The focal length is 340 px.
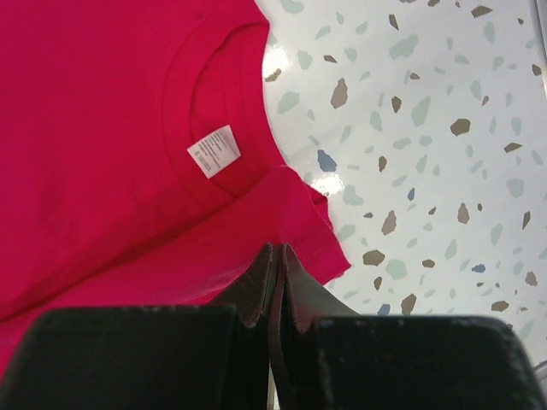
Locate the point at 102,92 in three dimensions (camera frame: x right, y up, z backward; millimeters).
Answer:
(-122, 81, -229)

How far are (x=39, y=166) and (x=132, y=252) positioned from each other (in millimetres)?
87

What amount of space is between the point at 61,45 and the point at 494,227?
0.386 meters

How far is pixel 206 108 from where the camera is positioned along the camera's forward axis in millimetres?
245

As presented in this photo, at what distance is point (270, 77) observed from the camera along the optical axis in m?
0.249

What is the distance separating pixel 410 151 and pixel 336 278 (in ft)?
0.420

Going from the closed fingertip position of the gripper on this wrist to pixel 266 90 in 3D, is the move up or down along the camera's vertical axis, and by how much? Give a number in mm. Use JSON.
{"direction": "up", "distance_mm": 108}

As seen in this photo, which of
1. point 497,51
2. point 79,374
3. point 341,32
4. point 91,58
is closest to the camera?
point 79,374

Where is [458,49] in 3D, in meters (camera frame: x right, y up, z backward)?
(0.145, 0.131, -0.271)

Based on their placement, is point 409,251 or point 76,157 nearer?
point 76,157

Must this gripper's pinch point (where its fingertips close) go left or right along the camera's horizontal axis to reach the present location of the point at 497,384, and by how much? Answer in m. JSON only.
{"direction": "right", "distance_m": 0.021}

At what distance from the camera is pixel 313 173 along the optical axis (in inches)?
10.77

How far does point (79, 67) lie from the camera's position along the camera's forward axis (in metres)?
0.223

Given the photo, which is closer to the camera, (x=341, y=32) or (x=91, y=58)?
(x=91, y=58)

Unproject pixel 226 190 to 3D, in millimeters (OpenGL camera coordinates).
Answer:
(-41, 15, -261)

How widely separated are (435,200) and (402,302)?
4.04 inches

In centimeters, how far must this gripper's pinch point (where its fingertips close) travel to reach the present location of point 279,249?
1.2

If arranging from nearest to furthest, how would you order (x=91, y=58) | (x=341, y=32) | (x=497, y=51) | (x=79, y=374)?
(x=79, y=374) < (x=91, y=58) < (x=341, y=32) < (x=497, y=51)

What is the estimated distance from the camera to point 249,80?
0.245m

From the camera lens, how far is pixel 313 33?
9.73 inches

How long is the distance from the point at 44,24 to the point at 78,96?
0.152 ft

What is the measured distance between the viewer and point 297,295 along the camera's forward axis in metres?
0.088

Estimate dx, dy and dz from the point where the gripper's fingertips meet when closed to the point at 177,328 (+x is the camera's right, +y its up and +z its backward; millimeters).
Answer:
(-9, 6, 117)

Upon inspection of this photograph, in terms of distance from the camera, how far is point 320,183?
27.7cm

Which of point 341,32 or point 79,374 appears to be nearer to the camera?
point 79,374

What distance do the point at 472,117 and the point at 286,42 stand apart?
17.2cm

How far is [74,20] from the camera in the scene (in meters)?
0.216
